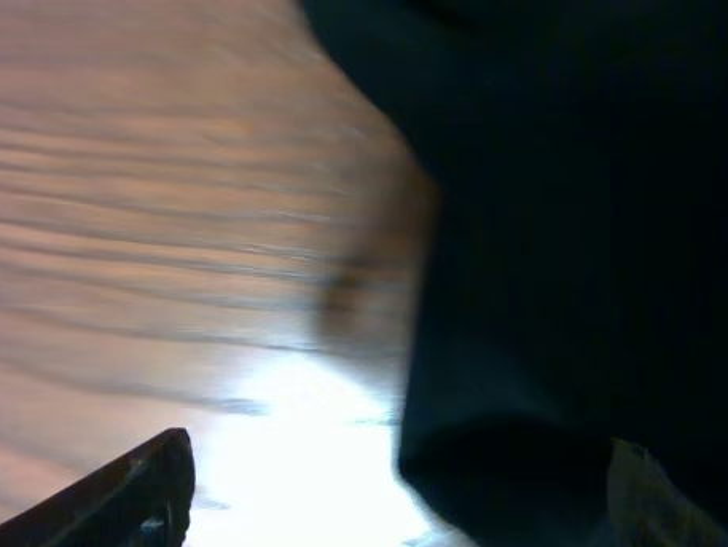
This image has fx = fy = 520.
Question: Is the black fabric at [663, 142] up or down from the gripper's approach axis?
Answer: Up.

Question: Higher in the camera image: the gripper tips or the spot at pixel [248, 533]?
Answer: The gripper tips.

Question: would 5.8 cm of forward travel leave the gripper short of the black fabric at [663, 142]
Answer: No.

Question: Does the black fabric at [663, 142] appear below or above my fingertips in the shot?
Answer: Above.

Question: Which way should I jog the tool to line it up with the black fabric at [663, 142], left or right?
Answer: Right.

